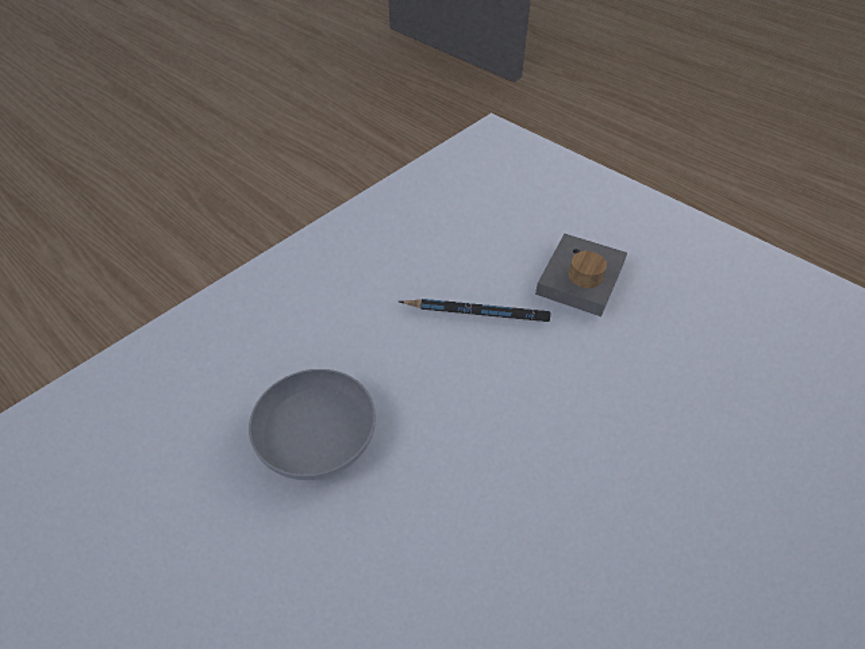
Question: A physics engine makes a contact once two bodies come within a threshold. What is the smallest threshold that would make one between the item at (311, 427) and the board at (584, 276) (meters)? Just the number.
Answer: 0.19

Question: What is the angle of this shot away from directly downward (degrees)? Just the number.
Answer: 41

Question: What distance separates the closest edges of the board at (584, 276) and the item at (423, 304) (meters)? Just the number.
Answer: 0.02

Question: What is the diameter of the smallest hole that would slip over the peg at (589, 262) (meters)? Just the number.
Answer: 0.03

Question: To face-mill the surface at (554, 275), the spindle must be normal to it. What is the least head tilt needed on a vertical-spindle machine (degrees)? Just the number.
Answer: 0

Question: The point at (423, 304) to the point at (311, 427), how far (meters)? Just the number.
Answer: 0.15

